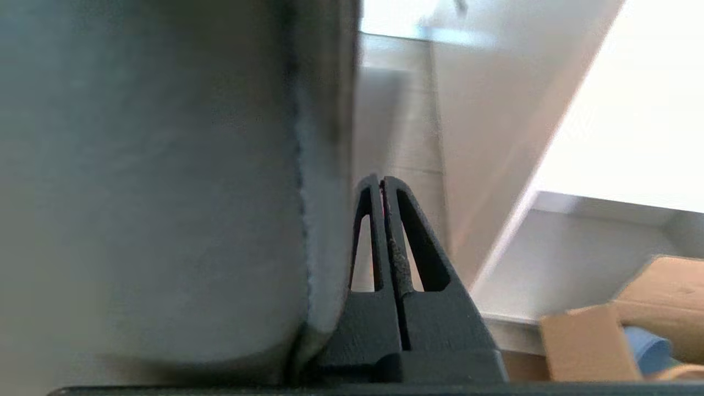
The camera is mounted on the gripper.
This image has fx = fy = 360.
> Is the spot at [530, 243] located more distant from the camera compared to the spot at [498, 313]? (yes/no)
yes
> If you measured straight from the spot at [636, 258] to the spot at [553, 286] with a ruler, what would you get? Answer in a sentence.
The distance separating the spot at [636, 258] and the spot at [553, 286] is roughly 24.6 cm.
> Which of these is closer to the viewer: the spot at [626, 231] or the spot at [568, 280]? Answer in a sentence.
Of the spot at [626, 231] and the spot at [568, 280], the shallower in depth is the spot at [568, 280].
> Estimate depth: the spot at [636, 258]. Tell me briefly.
The scene depth at the spot at [636, 258] is 81.1 cm.
